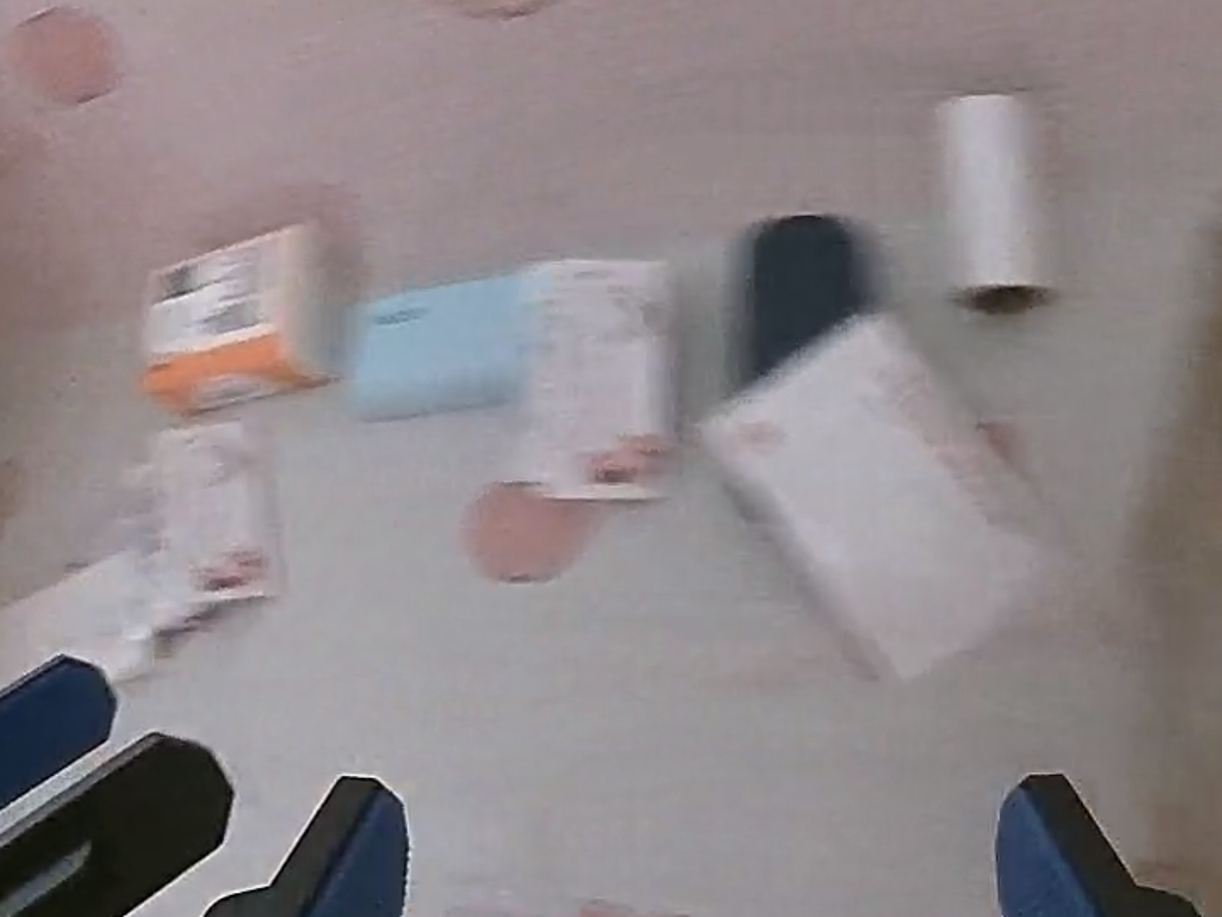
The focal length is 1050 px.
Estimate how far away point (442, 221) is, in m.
0.55
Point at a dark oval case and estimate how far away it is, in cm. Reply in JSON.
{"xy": [801, 277], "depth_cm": 47.4}
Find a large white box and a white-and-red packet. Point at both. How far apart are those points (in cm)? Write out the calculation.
Large white box: at (886, 498), depth: about 43.0 cm
White-and-red packet: at (598, 371), depth: about 47.0 cm
Gap in the image plane: about 13.7 cm
Depth gap = 47.0 - 43.0 = 4.0 cm
Straight-line distance = sqrt(gap in the image plane^2 + depth gap^2) = sqrt(13.7^2 + 4.0^2) = 14.3 cm
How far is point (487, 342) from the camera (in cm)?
50.0
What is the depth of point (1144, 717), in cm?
38.9
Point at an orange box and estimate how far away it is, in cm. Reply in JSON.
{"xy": [233, 320], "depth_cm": 51.7}
